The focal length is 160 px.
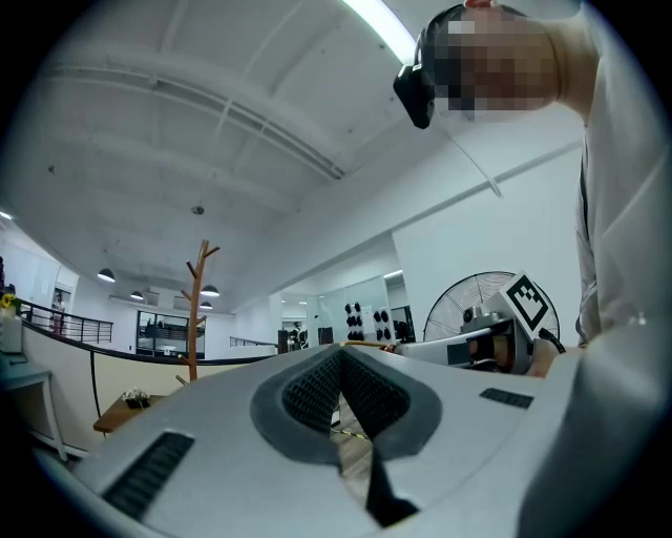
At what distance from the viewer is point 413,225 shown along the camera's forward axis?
4.799ft

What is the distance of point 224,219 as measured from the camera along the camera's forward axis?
2.96 meters

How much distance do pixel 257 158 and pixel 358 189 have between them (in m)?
1.62

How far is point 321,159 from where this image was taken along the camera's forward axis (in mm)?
1949

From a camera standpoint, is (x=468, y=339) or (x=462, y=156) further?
(x=462, y=156)

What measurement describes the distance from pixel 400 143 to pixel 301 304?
16.689 ft

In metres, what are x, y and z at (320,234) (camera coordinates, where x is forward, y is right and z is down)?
(2.419, -0.269, -0.496)

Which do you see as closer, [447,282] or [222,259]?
[447,282]

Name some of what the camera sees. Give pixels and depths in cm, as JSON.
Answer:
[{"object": "coat rack", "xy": [195, 306], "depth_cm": 55.4}]

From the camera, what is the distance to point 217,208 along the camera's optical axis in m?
2.67

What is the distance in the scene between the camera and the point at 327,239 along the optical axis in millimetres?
2299

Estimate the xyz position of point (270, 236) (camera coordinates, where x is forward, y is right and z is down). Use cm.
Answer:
(367.1, -165.4, -73.0)

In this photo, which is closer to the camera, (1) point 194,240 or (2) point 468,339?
(2) point 468,339

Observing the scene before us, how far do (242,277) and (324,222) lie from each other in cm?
407.3

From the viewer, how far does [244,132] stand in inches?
62.15

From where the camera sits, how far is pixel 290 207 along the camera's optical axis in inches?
116.22

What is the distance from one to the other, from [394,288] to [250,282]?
14.880 ft

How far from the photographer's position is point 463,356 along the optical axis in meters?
0.12
